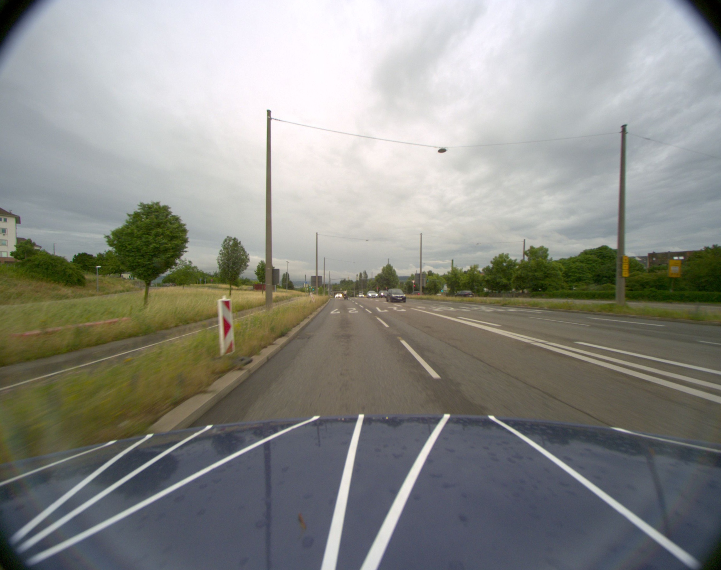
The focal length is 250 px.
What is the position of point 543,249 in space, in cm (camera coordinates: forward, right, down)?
(4618, 3308, -702)

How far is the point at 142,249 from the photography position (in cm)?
1499

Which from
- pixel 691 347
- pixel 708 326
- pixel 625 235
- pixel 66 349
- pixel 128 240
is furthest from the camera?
pixel 625 235

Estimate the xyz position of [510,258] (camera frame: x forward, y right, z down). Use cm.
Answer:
(5593, 3275, -635)

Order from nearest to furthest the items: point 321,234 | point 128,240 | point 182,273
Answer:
point 128,240 → point 321,234 → point 182,273

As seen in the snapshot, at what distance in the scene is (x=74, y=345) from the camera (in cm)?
810

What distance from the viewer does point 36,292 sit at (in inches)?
1051

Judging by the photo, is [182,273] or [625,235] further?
[182,273]

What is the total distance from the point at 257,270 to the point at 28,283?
24737mm

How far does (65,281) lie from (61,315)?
108 feet

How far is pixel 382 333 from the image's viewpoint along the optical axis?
9241 mm

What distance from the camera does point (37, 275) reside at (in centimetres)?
3110

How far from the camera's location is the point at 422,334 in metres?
8.88

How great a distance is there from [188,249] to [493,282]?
56.6 m

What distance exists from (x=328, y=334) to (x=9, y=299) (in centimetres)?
3364

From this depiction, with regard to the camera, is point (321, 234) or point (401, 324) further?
point (321, 234)

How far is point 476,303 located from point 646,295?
20.2 m

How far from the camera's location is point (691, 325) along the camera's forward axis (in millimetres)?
11890

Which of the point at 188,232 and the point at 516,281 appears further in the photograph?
the point at 516,281

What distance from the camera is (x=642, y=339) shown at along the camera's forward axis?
26.6ft

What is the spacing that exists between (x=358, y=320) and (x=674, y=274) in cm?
3816

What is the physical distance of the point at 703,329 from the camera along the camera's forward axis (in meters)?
10.8

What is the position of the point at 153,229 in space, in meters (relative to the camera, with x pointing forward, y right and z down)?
(15.78, -13.00, -3.63)
